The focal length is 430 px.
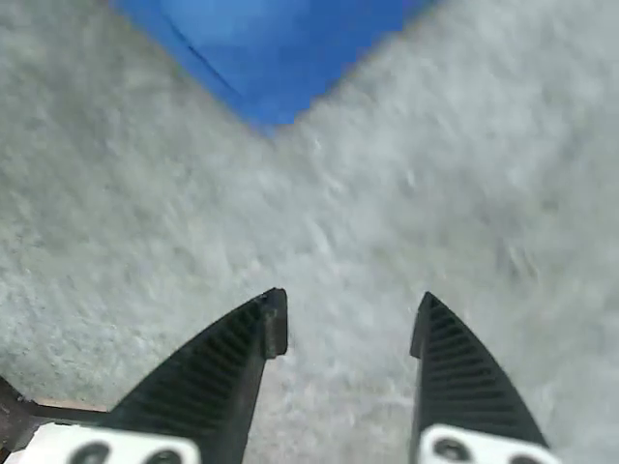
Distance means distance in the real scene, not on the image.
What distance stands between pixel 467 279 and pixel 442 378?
0.294ft

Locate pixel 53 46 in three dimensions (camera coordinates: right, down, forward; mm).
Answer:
(-85, -60, 140)

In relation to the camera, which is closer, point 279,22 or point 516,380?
point 279,22

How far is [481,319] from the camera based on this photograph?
18.7cm

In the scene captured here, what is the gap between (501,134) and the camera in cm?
14.8

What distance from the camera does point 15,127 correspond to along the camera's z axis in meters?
0.15

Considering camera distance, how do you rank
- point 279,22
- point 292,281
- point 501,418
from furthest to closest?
point 292,281 > point 279,22 > point 501,418

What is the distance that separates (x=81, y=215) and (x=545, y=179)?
17.4 cm

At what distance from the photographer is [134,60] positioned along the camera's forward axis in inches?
5.54

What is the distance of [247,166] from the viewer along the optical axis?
0.516 ft

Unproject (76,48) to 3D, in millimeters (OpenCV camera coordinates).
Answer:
(-78, -59, 140)

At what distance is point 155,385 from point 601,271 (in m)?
0.17

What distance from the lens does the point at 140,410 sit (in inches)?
3.25

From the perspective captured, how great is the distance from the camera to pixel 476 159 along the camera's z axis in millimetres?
152

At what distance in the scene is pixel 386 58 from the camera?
0.14 meters

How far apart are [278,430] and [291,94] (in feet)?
0.57

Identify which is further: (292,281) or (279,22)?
(292,281)
